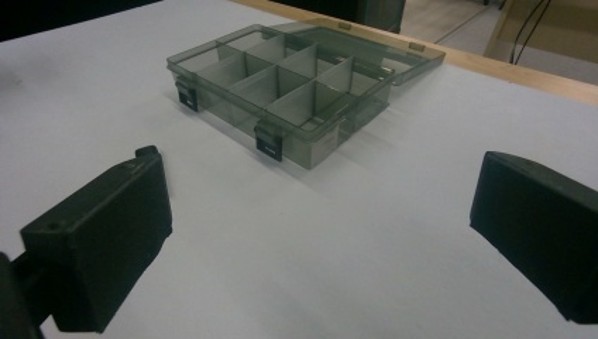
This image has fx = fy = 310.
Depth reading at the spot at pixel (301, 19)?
55 cm
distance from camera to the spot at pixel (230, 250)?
20 cm
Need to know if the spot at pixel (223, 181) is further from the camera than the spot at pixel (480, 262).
yes
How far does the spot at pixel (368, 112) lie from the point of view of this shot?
29 cm
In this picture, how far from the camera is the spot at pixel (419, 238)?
21 cm
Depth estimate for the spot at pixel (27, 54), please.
43 cm
